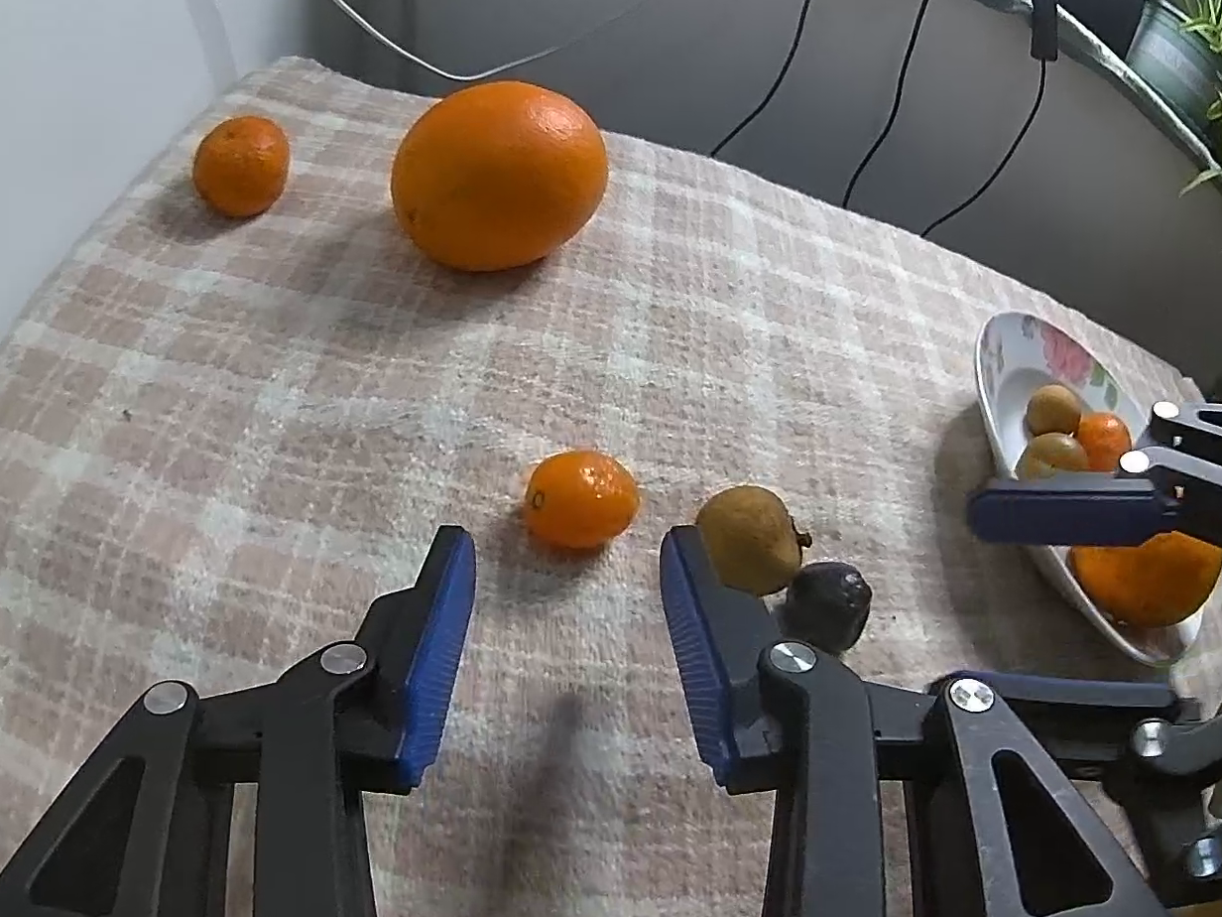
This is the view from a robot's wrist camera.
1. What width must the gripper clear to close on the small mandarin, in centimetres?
about 2.8 cm
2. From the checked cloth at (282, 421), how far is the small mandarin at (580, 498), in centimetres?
about 8.2 cm
